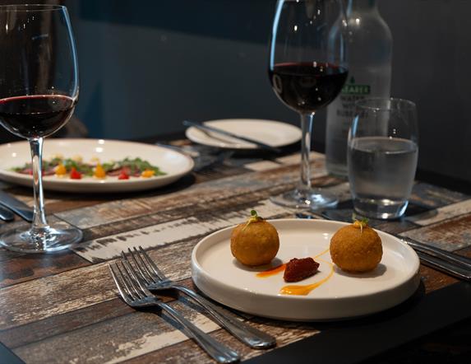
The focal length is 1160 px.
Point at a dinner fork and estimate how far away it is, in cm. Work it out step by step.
Pixel: (211, 309)
Edge pixels: (121, 253), (270, 347)
Size in pixels = sqrt((270 - 121)**2 + (347 - 253)**2) = 176 px
Actual size ~ 14.8 cm
Distance = focal length * actual size / size in pixels = 1160 * 14.8 / 176 = 97.5 cm
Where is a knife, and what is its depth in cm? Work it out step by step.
Pixel: (230, 135)
Edge pixels: (183, 120), (280, 151)
Size in pixels = sqrt((280 - 183)**2 + (151 - 120)**2) = 102 px
Actual size ~ 14.3 cm
Distance = focal length * actual size / size in pixels = 1160 * 14.3 / 102 = 162.6 cm
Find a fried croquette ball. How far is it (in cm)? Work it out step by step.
Pixel: (255, 241)
Edge pixels: (245, 264), (264, 220)
Size in pixels = sqrt((264 - 245)**2 + (264 - 220)**2) = 48 px
Actual size ~ 4.3 cm
Distance = focal length * actual size / size in pixels = 1160 * 4.3 / 48 = 103.9 cm
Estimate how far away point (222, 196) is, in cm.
133.4
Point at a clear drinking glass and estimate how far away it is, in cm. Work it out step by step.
Pixel: (382, 156)
Edge pixels: (379, 218), (386, 98)
Size in pixels = sqrt((386 - 379)**2 + (218 - 98)**2) = 120 px
Actual size ~ 12.9 cm
Distance = focal length * actual size / size in pixels = 1160 * 12.9 / 120 = 124.7 cm
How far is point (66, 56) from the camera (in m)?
1.126
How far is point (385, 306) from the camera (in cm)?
96.9
